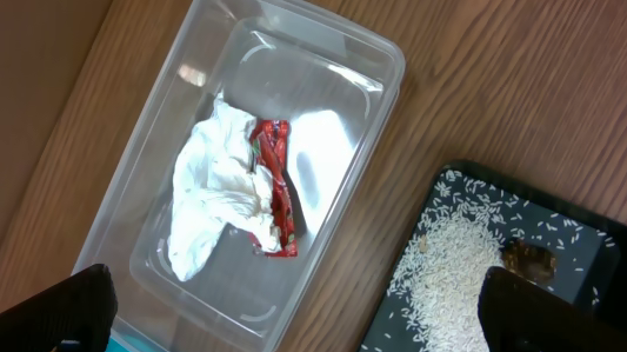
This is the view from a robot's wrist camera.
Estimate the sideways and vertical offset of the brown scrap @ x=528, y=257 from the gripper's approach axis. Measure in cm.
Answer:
20.8 cm to the right, 16.0 cm down
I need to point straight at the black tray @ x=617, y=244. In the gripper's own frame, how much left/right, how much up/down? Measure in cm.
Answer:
28.0 cm to the right, 14.4 cm down
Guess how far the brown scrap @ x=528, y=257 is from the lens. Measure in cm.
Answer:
Roughly 33.9 cm
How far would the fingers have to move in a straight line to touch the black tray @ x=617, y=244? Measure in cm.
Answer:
Roughly 37.1 cm
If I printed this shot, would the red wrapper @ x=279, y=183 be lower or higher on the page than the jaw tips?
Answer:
Higher
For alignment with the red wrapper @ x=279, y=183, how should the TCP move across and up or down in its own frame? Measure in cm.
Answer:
1.7 cm to the left, 11.6 cm down
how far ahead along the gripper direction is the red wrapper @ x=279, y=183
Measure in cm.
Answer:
Roughly 25.3 cm
